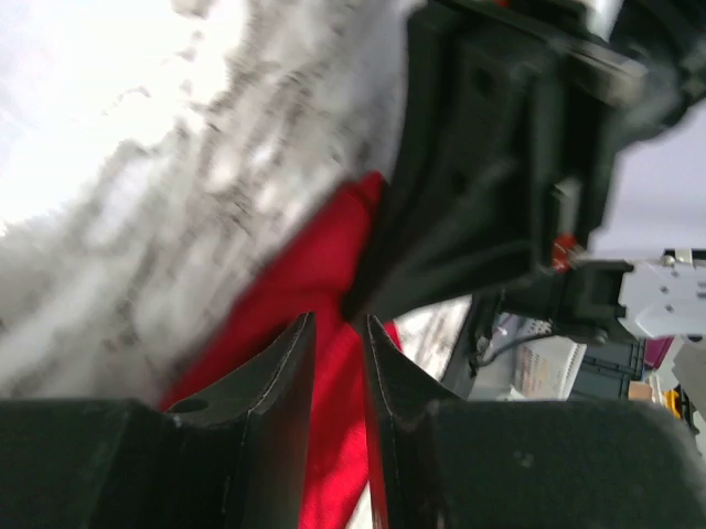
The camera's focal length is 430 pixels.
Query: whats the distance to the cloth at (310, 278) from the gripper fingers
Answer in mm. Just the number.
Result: 20
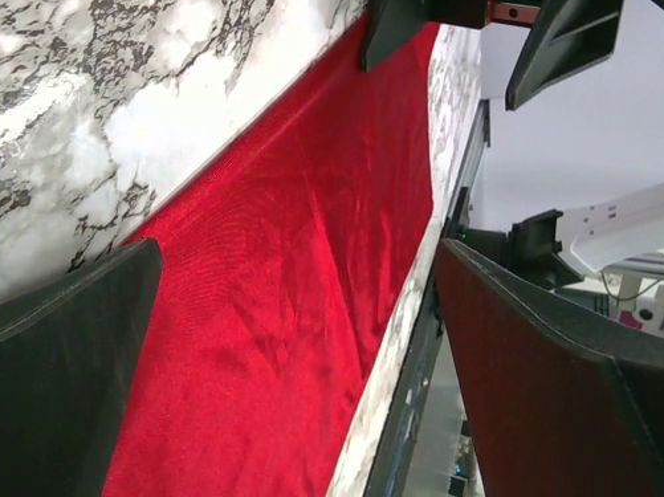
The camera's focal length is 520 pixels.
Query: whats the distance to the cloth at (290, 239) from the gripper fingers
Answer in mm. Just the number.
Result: 93
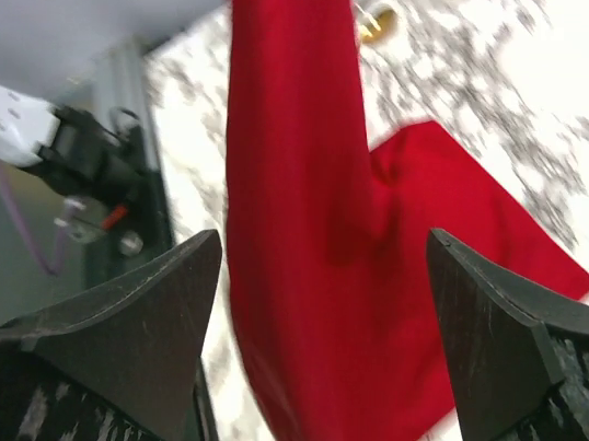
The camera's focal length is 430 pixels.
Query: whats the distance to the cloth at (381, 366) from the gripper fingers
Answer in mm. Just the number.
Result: 271
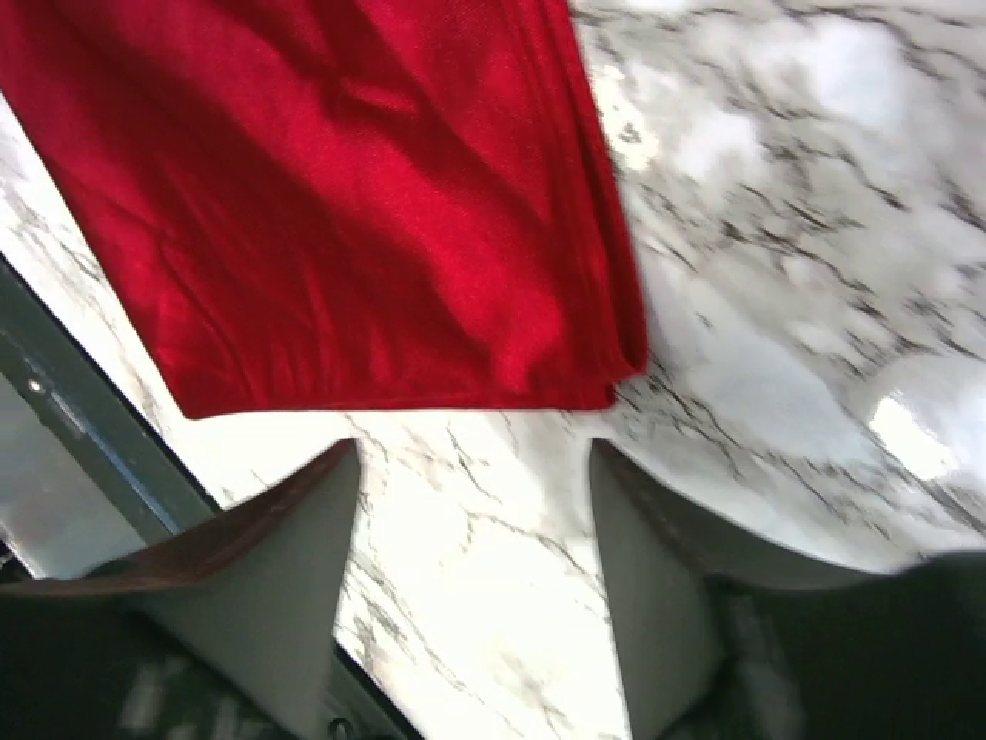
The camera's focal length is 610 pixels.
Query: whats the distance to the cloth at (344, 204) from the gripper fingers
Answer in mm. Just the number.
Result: 88
